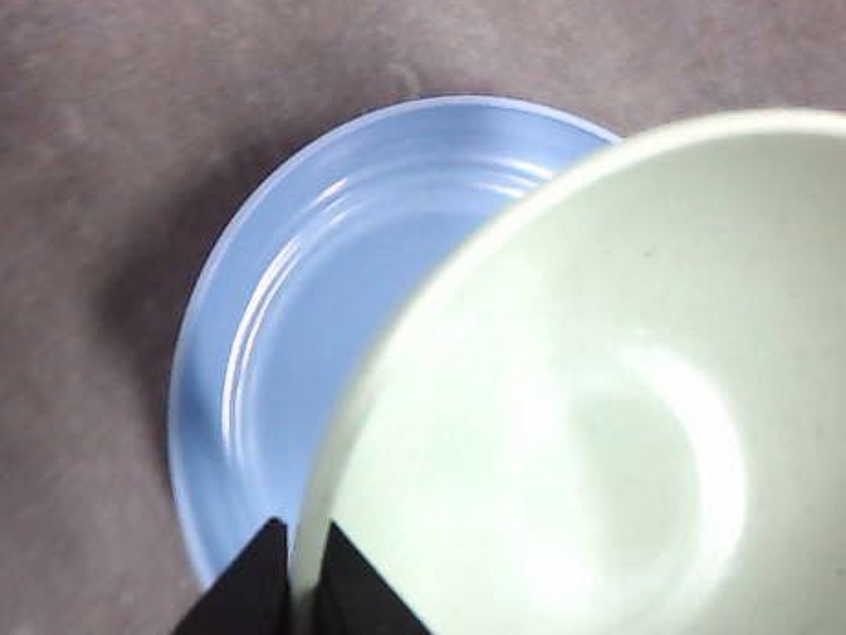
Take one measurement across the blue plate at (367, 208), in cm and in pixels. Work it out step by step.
Physical size ~ 15.3 cm
Edge pixels: (172, 481), (491, 97)
Size in pixels = sqrt((491 - 172)**2 + (481 - 97)**2) = 499 px
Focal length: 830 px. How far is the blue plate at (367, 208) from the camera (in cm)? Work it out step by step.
Depth = focal length * physical size / size in pixels = 830 * 15.3 / 499 = 25.4 cm
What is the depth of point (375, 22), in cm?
28.8
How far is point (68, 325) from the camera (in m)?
0.249
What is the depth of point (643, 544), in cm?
16.0
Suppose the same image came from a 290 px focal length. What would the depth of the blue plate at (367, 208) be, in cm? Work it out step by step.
Depth = focal length * physical size / size in pixels = 290 * 15.3 / 499 = 8.9 cm
